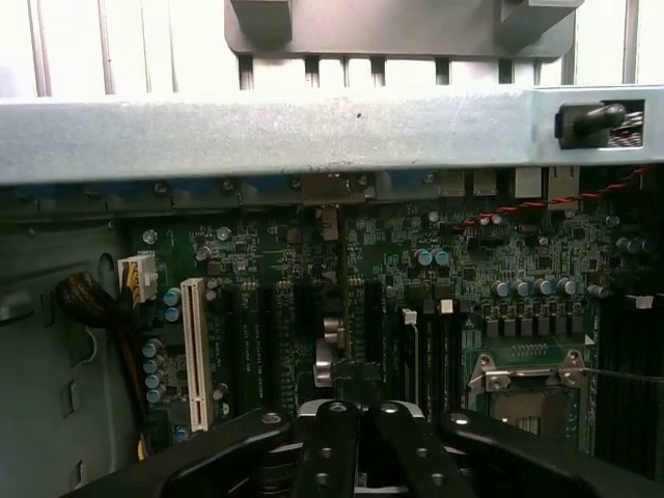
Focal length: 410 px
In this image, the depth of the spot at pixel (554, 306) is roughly 9.6 in.
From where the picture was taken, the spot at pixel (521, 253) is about 9.5 in away.
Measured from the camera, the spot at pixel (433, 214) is 9.2 in away.
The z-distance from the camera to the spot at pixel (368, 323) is 9.5 in.
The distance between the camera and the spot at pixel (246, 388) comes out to 9.5 in.
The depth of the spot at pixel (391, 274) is 9.4 in.
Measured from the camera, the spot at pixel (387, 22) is 9.5 in away.
